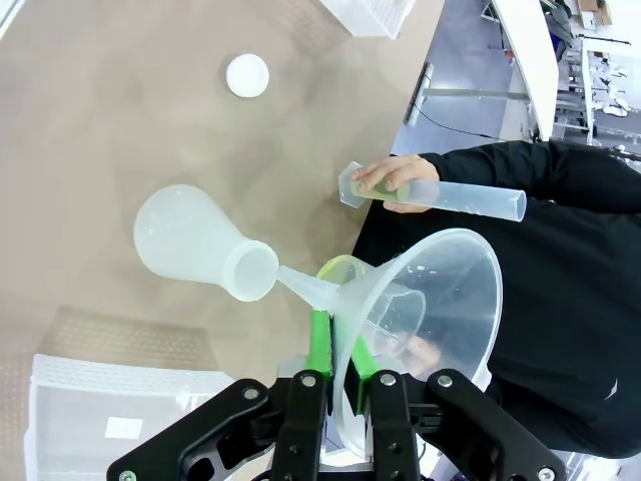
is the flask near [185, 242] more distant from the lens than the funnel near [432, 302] yes
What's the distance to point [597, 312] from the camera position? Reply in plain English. I'd say 15.6 inches.
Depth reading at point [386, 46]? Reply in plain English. The depth is 21.9 inches.
